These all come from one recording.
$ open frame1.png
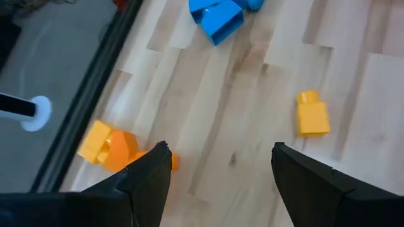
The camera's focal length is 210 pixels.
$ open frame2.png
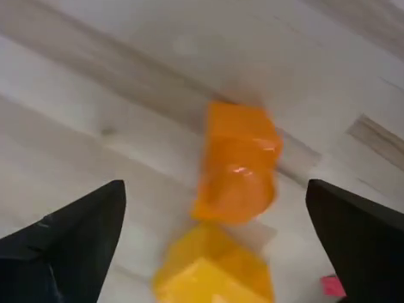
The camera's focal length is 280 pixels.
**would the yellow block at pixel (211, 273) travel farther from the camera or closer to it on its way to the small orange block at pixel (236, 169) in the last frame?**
closer

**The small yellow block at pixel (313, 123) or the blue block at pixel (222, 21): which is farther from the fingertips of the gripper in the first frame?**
blue block

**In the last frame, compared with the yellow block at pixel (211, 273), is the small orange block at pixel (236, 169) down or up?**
up

